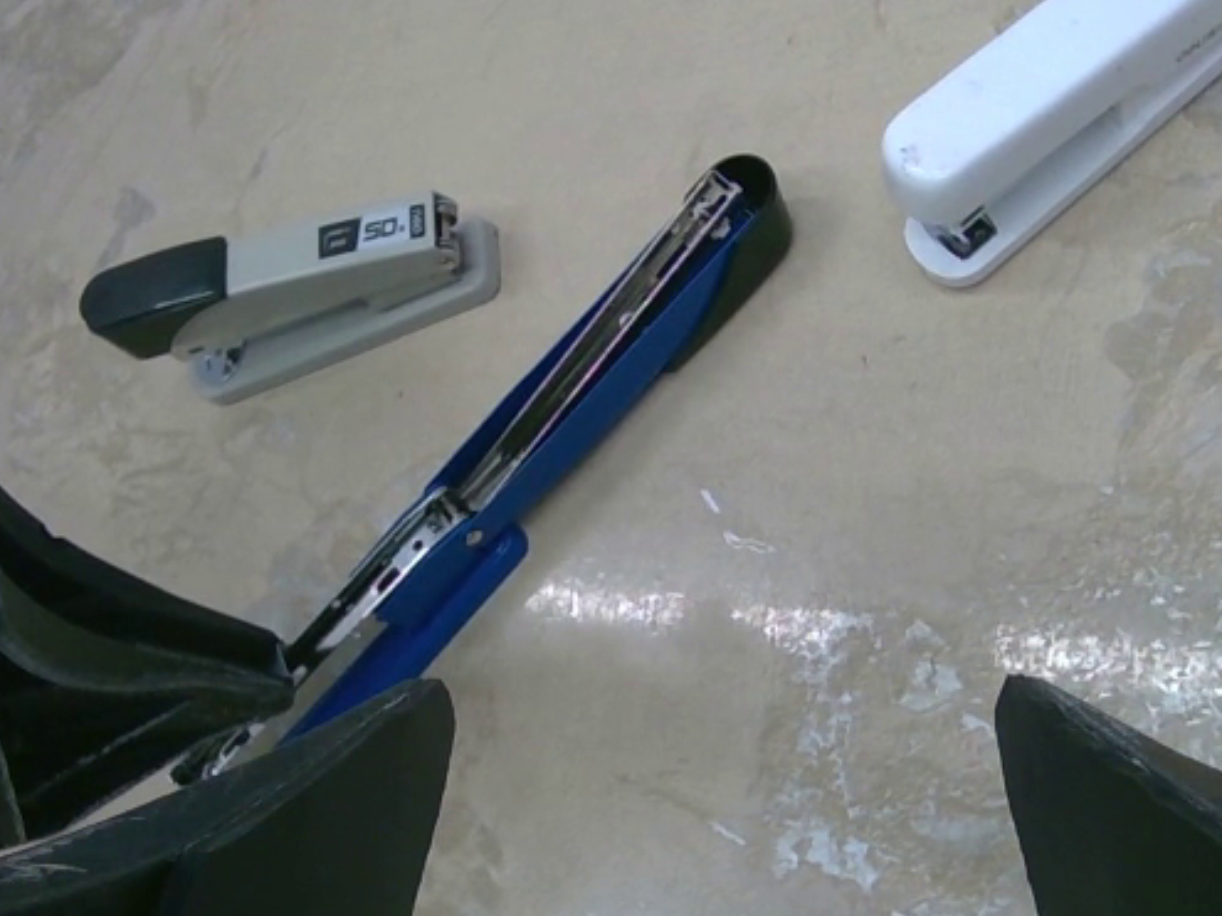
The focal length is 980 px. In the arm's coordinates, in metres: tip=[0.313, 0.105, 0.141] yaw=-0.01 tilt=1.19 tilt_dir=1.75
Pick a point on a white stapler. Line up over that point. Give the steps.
White stapler: at (1045, 109)
Spot straight below the gripper: (921, 764)
Gap right in the picture: about 0.051 m
Gap up in the picture: about 0.152 m
Picture right, in the arm's axes = (cos(yaw), sin(yaw)) = (cos(-0.01), sin(-0.01)) = (1.000, -0.010)
Picture up, in the arm's axes = (-sin(yaw), cos(yaw)) = (0.010, 1.000)
Move = gap right * picture right + gap up * picture up = 0.051 * (1.000, -0.010) + 0.152 * (0.010, 1.000) = (0.053, 0.151) m
Goal = tip + move = (0.313, 0.105) + (0.053, 0.151) = (0.366, 0.256) m
Length of the move = sqrt(0.053^2 + 0.151^2) = 0.160 m
Lined up before moving (within 0.02 m)? 0.160 >= 0.02, so no
